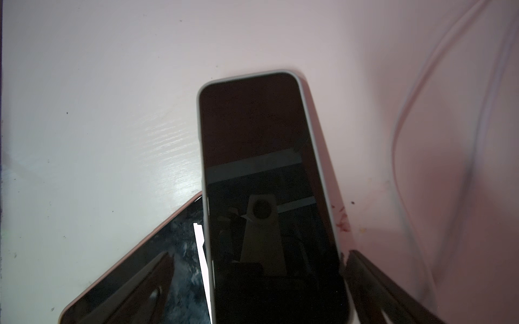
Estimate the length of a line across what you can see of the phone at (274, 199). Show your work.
Physical span ≈ 8.0 cm
Edges: (203, 205), (327, 195)
Span in pixels = √((327 − 203)² + (205 − 195)²) = 124 px
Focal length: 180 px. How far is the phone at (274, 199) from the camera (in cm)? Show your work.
Distance = focal length × physical span ÷ span in pixels = 180 × 8.0 ÷ 124 = 11.6 cm
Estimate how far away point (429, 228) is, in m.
0.11
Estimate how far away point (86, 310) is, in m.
0.13
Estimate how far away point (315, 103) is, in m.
0.13
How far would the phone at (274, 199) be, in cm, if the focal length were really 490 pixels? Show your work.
Distance = focal length × physical span ÷ span in pixels = 490 × 8.0 ÷ 124 = 31.6 cm
